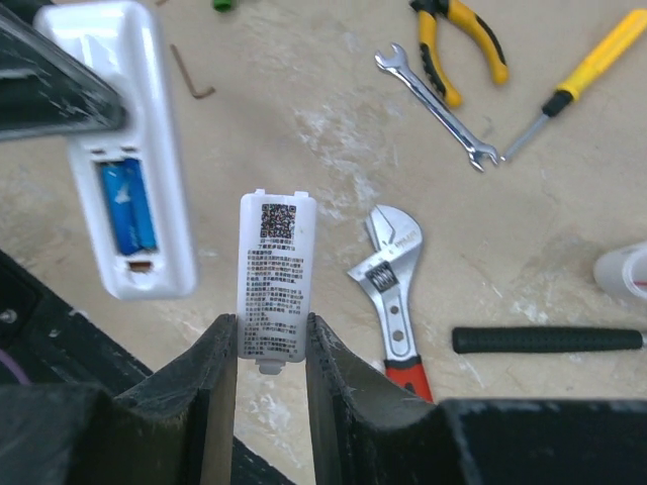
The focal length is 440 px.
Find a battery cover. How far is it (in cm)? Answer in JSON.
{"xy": [277, 273], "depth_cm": 13.9}
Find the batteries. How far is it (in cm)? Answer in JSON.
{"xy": [127, 205], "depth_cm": 19.3}
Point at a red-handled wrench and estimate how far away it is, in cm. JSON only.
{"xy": [388, 273], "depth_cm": 35.1}
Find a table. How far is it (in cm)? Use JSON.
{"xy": [297, 152], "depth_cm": 38.6}
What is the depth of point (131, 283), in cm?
20.9
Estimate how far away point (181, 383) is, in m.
0.084
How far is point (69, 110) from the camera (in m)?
0.170
